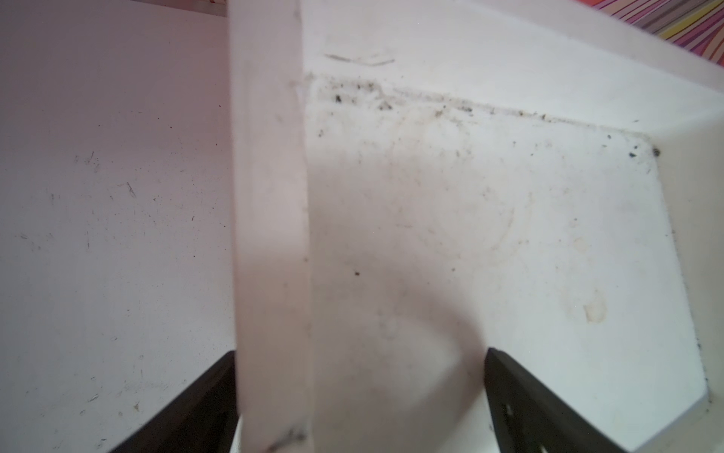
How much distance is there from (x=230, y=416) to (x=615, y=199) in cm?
19.9

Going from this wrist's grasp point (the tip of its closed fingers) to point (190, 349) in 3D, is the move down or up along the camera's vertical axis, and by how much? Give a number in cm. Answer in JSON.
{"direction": "down", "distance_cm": 7.2}

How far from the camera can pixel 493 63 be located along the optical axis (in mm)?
94

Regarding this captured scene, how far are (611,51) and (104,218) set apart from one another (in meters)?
0.389

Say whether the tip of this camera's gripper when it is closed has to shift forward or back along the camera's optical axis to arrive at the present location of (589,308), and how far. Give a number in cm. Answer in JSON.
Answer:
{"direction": "forward", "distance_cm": 2.5}

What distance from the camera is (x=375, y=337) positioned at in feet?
0.284

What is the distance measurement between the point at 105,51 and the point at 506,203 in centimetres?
41.2

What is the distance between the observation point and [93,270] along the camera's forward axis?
243 mm

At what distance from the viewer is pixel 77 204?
0.807 feet

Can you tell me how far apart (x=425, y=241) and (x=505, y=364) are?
0.046m

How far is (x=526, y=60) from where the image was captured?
94 millimetres

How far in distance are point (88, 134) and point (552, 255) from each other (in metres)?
0.405

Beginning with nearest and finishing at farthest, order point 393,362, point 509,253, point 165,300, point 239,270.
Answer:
point 239,270, point 393,362, point 509,253, point 165,300

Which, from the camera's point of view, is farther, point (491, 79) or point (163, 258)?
point (163, 258)

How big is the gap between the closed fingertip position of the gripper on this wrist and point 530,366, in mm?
71

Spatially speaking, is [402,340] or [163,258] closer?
[402,340]

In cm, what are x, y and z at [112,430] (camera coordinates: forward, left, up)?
(23.1, 23.0, -17.8)

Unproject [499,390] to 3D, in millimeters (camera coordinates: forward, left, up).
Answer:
(85, -46, -53)

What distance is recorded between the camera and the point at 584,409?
0.113 meters

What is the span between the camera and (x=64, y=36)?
0.262 metres

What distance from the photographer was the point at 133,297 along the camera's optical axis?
25.0 cm

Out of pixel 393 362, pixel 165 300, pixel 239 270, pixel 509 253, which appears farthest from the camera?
pixel 165 300

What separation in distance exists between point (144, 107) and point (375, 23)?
0.324 metres

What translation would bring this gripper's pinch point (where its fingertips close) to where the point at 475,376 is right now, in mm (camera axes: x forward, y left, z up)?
(3, -43, -5)

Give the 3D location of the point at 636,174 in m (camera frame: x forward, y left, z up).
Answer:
(0.142, -0.153, 0.025)

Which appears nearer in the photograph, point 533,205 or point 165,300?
point 533,205

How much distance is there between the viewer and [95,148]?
257 mm
